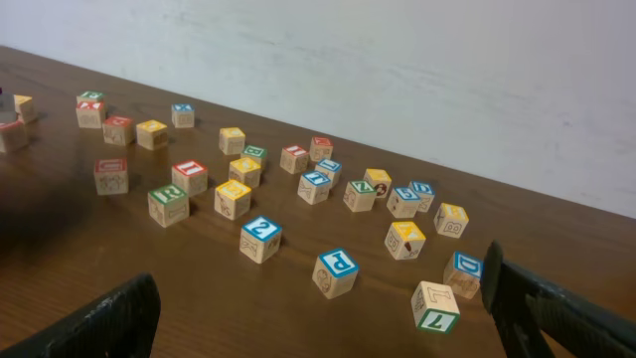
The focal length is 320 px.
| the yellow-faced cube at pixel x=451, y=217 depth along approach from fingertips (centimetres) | 28.0 |
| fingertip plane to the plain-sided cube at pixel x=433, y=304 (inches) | 5.4 |
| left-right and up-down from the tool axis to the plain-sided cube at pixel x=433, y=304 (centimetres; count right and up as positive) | (+10.2, -14.5) |
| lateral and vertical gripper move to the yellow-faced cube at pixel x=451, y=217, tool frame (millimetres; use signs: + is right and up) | (+171, -144) |
